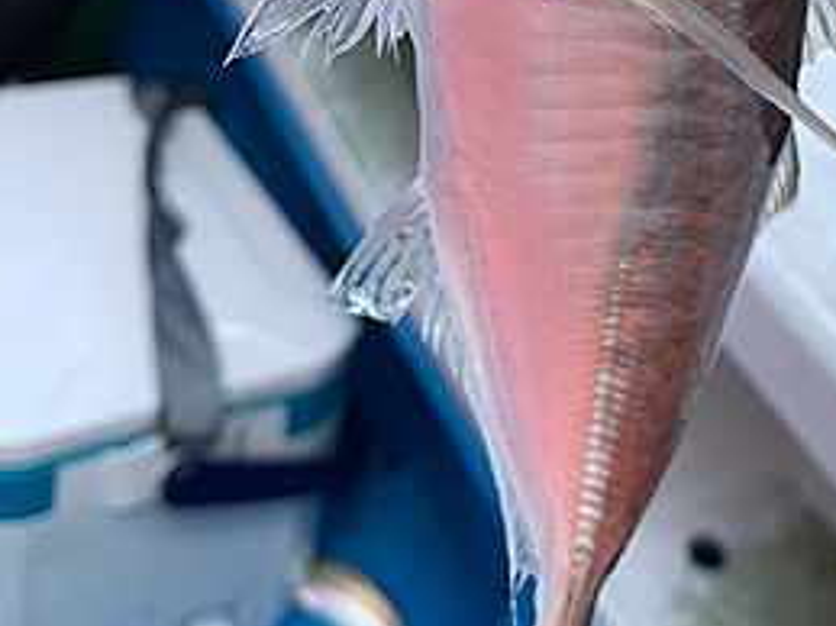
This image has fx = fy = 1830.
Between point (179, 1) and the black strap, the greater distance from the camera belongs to point (179, 1).
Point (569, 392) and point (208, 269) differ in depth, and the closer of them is point (569, 392).
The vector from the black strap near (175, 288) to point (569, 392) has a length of 20.4 inches.
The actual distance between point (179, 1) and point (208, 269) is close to 26.3 inches.
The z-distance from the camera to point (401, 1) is 27.7 inches.
